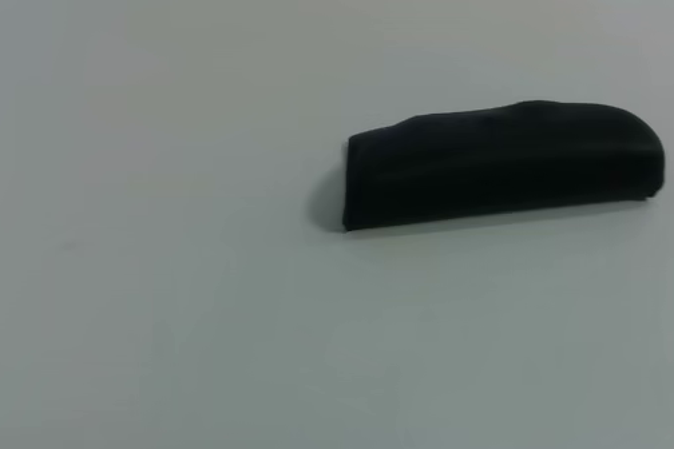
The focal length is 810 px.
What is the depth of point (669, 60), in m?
0.54
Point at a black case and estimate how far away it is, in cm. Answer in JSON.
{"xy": [496, 162], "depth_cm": 44.0}
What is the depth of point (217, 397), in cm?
40.0
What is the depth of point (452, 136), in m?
0.45
